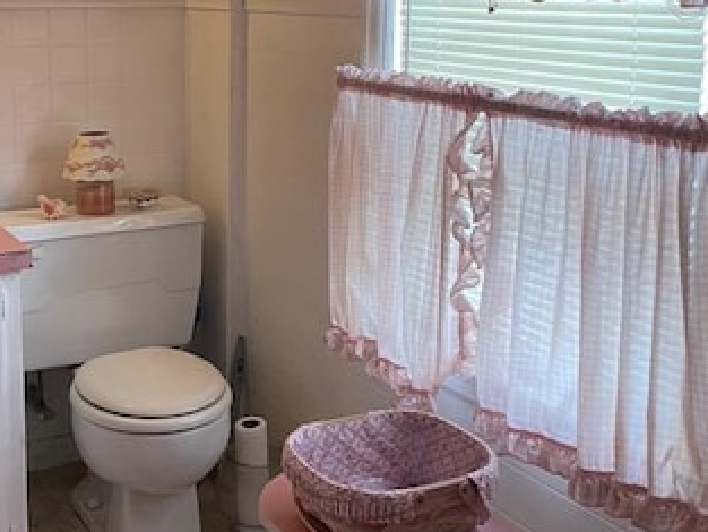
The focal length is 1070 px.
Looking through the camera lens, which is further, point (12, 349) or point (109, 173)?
point (109, 173)

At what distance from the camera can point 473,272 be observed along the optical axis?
2125 mm

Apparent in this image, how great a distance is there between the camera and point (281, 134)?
2818 millimetres

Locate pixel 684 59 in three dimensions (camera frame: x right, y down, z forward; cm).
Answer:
(54, -34, 180)

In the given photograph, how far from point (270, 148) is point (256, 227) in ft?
0.82

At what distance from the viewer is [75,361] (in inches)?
114

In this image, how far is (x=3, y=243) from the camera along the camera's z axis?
244cm

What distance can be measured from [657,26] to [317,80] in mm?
1009

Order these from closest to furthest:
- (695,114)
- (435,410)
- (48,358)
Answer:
(695,114)
(435,410)
(48,358)

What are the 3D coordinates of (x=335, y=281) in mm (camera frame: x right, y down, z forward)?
(-44, 36, 2512)

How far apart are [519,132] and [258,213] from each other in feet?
3.82

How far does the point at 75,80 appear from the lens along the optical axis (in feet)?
9.75

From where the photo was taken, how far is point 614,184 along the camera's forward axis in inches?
70.9

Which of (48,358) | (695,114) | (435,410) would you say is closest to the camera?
(695,114)

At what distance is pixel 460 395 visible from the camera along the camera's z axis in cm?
229

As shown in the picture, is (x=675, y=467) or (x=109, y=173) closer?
(x=675, y=467)

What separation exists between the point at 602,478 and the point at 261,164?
1380 mm

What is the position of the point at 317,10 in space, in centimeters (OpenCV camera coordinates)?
(-9, -63, 260)

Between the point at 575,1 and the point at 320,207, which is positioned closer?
the point at 575,1

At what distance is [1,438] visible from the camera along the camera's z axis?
2.49 metres

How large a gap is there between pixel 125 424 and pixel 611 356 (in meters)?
1.20

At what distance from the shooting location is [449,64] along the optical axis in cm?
231

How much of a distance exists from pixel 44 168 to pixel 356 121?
1.08 metres
